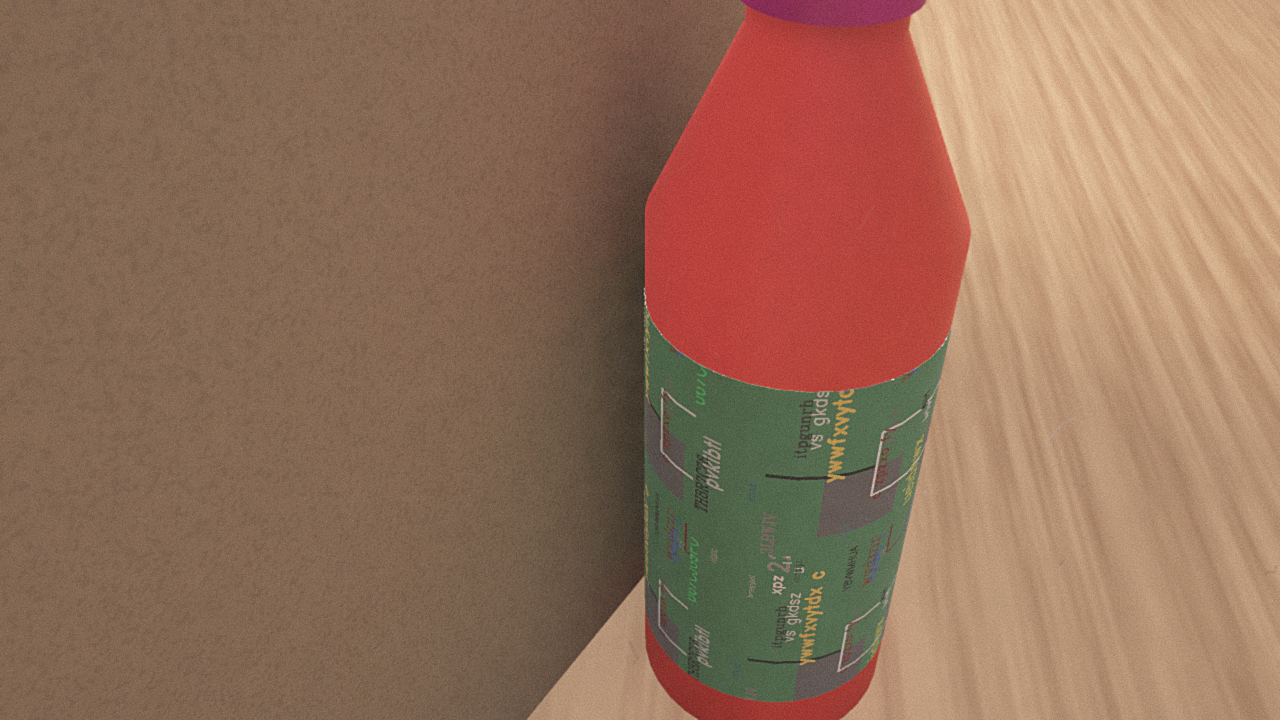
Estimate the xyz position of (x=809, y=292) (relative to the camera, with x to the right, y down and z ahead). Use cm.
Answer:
(2.7, -1.1, 17.1)

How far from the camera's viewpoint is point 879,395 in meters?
0.186

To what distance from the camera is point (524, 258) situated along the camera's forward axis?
0.185m

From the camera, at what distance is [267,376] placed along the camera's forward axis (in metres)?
0.143

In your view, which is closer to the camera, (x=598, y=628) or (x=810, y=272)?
(x=810, y=272)

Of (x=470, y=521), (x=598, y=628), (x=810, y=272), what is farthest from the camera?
(x=598, y=628)

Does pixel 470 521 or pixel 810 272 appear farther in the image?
pixel 470 521

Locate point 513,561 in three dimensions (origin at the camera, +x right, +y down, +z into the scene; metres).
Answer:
(-0.026, 0.041, 0.220)

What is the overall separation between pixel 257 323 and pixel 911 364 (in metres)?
0.107

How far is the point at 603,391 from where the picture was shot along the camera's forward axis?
0.228 meters

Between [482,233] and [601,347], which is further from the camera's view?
[601,347]

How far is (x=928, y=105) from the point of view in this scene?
0.573 feet

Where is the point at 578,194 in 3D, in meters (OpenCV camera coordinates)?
(-0.011, -0.030, 0.193)

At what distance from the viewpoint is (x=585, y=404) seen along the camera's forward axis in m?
0.223

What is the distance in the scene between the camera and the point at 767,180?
169 mm

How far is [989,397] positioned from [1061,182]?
15.2cm

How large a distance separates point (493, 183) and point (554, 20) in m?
0.027

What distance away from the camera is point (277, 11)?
0.124 metres

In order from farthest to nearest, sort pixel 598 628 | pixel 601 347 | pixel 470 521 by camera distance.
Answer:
pixel 598 628
pixel 601 347
pixel 470 521

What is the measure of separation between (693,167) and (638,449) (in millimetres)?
93

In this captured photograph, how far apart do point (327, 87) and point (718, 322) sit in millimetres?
75

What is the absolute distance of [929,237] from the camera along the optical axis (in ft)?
0.574

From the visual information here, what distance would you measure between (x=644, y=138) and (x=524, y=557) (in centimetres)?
8.9
